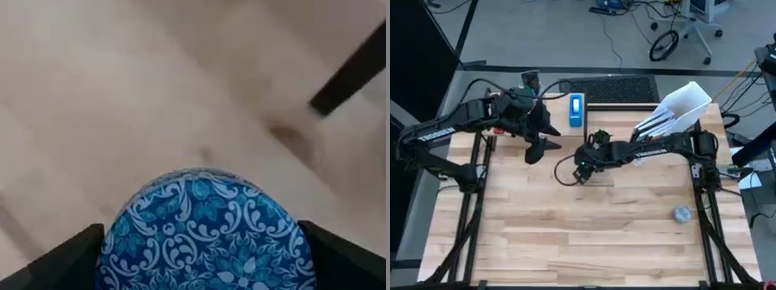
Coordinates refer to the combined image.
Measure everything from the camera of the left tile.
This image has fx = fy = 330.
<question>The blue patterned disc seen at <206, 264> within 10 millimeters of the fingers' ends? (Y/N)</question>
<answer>N</answer>
